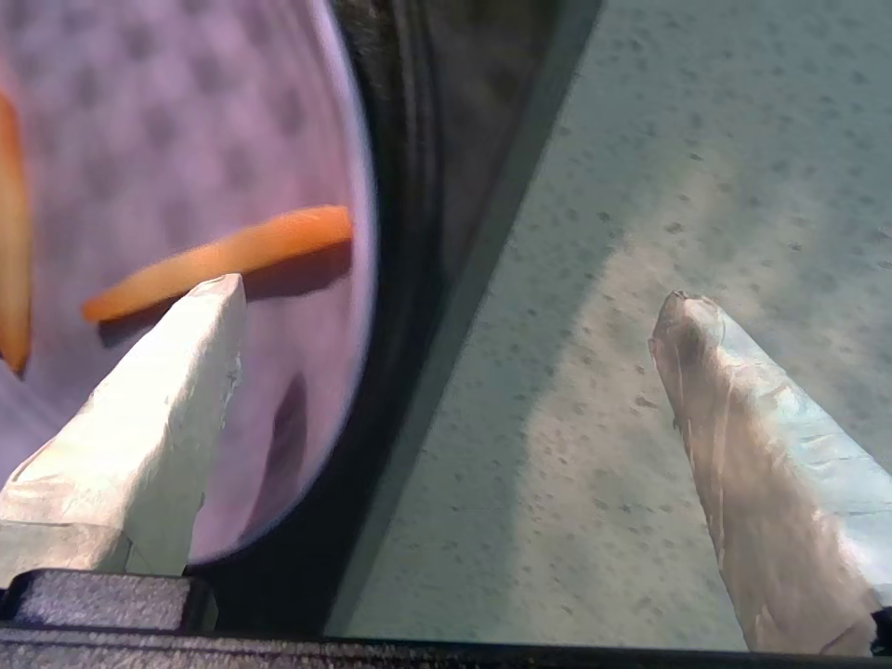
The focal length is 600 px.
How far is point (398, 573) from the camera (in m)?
0.228
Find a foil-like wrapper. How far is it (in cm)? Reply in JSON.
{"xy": [834, 549], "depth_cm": 7.3}
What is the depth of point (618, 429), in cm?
17.9
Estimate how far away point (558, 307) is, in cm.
17.7
